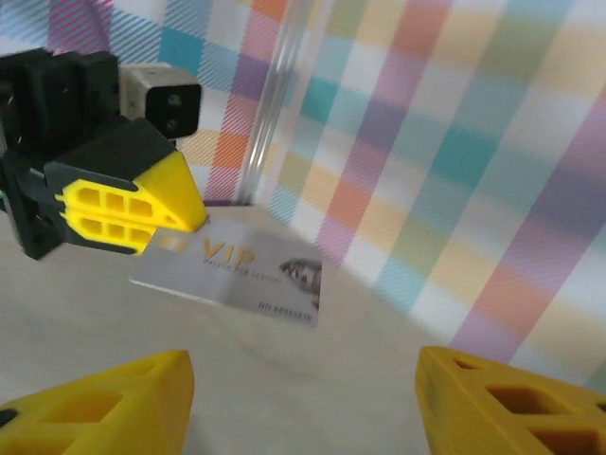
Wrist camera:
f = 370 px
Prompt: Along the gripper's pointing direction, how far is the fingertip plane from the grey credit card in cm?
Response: 8.1 cm

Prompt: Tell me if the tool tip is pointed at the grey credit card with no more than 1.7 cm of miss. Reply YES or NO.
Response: NO

